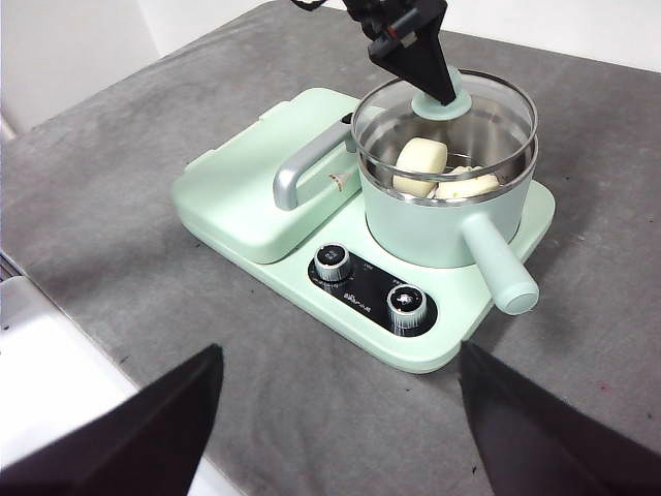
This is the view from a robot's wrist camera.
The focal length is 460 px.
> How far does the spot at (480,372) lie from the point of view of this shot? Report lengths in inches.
4.0 inches
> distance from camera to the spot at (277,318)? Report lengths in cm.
48.1 centimetres
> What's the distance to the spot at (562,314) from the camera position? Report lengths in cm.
44.4 centimetres
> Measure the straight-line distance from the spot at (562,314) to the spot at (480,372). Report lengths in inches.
15.3 inches
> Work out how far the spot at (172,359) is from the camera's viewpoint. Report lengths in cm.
46.5 centimetres
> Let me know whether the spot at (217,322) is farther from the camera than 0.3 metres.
Yes
